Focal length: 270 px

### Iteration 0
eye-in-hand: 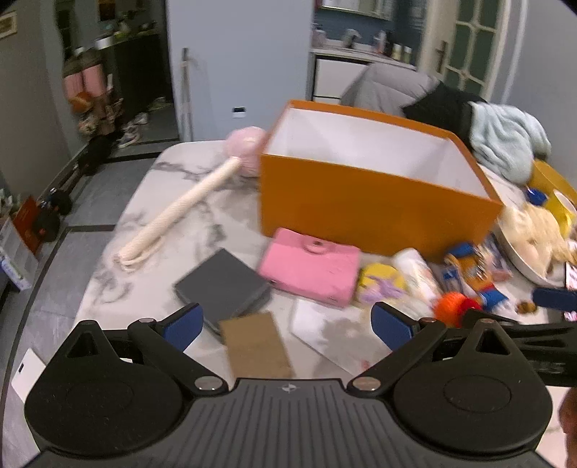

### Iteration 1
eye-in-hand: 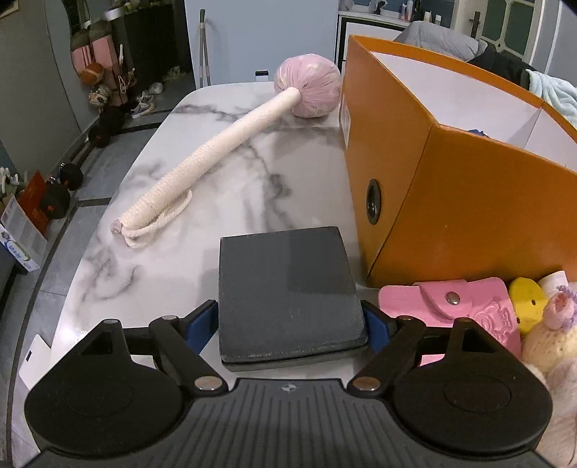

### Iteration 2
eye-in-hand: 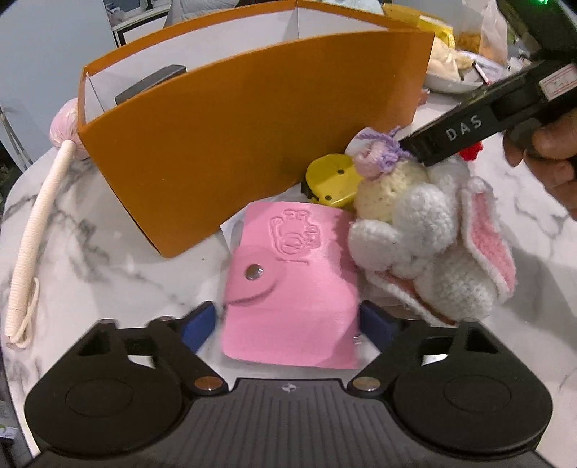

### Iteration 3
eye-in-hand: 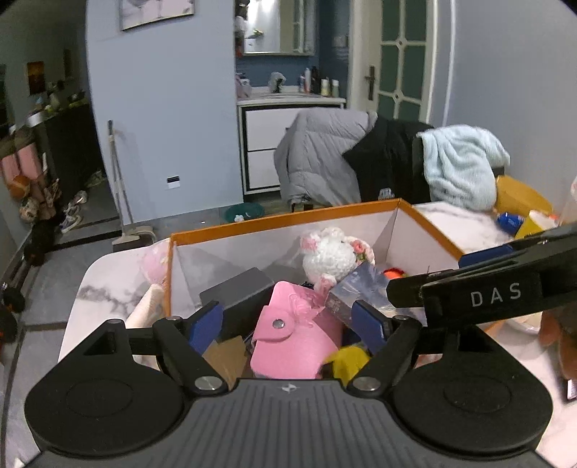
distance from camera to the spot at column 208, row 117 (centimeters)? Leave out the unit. 146.5
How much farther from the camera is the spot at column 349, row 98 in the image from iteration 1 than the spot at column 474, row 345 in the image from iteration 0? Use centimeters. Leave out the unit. 14.9
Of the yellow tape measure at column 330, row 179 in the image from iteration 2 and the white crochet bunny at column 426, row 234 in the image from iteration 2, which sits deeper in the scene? yellow tape measure
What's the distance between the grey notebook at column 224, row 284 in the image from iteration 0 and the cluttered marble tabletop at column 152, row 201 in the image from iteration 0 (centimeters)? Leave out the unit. 22.6
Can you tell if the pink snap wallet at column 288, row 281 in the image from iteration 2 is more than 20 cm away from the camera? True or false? false
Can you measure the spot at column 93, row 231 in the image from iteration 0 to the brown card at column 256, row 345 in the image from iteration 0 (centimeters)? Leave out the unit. 159.6
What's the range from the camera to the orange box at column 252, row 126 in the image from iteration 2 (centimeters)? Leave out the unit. 14.1
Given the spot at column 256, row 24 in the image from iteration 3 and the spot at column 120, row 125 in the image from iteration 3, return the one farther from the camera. spot at column 256, row 24 in the image from iteration 3
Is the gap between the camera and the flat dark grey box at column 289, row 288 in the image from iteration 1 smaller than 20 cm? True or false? true
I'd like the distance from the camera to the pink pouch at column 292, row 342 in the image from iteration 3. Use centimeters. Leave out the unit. 20.5
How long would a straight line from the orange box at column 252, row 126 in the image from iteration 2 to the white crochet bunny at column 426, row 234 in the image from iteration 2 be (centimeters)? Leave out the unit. 10.8
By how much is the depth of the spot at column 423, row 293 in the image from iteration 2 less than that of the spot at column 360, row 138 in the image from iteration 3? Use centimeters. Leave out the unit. 65.1
